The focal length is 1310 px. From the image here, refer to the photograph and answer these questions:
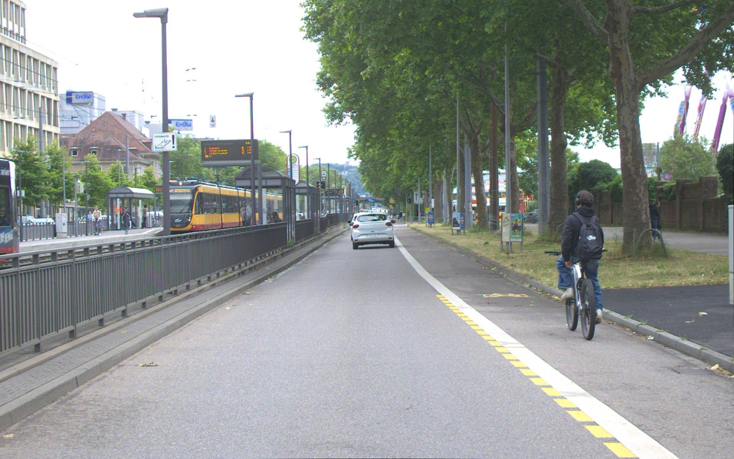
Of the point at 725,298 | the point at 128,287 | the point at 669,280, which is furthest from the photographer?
the point at 669,280

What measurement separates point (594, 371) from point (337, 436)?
4.92m

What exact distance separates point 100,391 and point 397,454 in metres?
3.76

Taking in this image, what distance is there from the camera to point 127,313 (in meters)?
16.1

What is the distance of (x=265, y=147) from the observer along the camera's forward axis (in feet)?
120

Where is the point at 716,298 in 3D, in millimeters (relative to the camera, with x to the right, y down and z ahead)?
(5768, 1191, 21476)

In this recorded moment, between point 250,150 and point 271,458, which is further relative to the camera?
point 250,150

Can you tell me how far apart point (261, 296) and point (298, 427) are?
14932 mm

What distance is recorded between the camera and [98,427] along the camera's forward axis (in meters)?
9.43

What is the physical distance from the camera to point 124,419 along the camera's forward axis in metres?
9.89

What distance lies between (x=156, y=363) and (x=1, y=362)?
104 inches

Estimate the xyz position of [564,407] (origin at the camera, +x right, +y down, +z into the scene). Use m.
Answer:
(1.62, 1.47, 10.58)

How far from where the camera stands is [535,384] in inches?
478

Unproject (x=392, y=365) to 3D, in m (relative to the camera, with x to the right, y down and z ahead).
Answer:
(0.28, 1.45, 13.59)

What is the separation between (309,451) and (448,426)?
4.58ft

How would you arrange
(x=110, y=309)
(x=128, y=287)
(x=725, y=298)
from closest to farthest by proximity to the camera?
(x=110, y=309)
(x=128, y=287)
(x=725, y=298)

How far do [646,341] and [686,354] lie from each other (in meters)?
1.51

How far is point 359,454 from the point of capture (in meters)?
8.54

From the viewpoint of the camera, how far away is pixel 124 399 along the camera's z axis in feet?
35.7

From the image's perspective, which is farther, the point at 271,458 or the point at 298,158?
the point at 298,158

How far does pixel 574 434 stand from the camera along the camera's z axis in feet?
30.5

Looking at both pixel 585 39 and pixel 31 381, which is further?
pixel 585 39

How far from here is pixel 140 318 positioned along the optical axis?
17138mm
